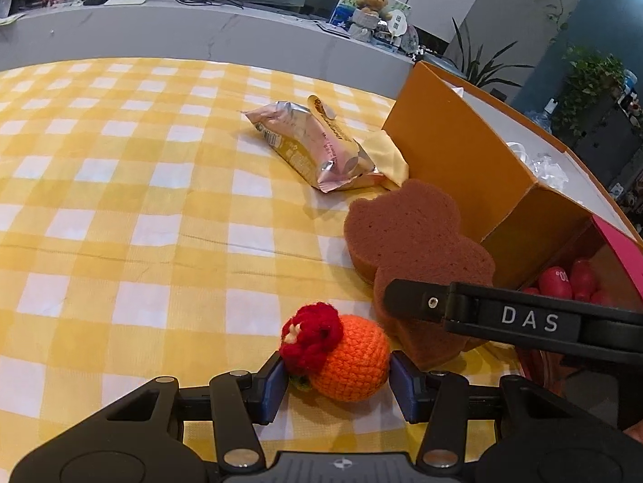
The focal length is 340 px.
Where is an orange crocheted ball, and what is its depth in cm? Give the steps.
Location: (354, 371)
Edges: (336, 399), (376, 323)
Apparent size = sqrt((376 - 336)^2 + (399 - 323)^2) = 86 px
True size ≈ 3.4 cm
Distance = focal length * true size / apparent size = 340 * 3.4 / 86 = 13.4 cm
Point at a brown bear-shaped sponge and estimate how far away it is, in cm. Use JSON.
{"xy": [402, 234], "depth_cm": 20.0}
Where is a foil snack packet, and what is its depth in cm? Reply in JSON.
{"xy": [309, 137], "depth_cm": 24.7}
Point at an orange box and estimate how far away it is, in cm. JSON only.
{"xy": [453, 140], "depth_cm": 24.1}
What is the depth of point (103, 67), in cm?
27.0
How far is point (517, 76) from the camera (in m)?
1.756
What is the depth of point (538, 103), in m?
1.943
